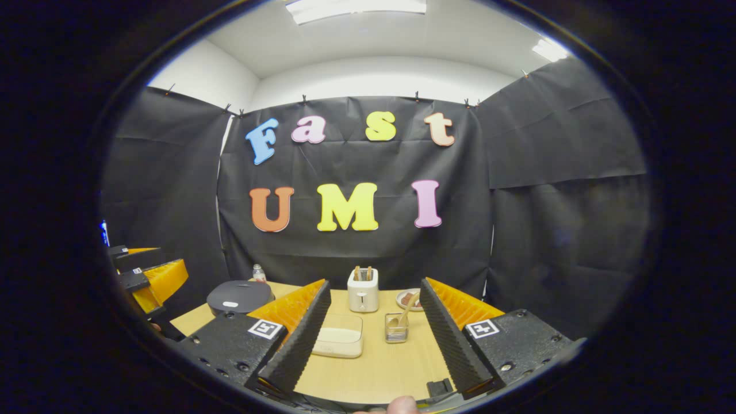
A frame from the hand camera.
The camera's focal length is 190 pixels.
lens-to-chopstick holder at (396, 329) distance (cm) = 47.9
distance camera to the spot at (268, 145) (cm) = 106.7
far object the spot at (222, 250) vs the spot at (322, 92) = spot at (322, 92)
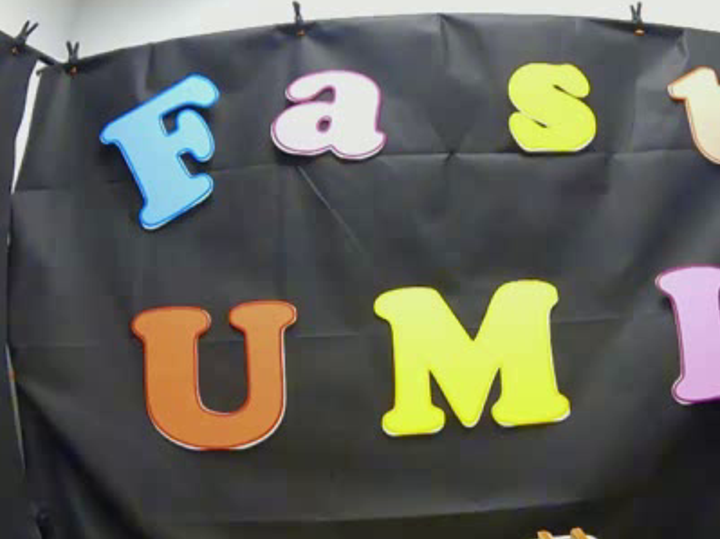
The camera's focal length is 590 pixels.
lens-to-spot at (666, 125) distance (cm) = 100.3
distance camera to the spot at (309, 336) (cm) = 104.0
